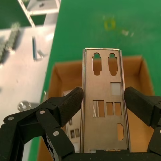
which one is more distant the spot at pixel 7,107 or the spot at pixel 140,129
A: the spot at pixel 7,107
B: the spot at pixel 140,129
A: the spot at pixel 7,107
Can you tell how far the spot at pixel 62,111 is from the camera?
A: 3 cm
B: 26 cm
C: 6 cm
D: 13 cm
D: 13 cm
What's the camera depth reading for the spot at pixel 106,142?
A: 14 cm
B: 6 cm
A: 14 cm
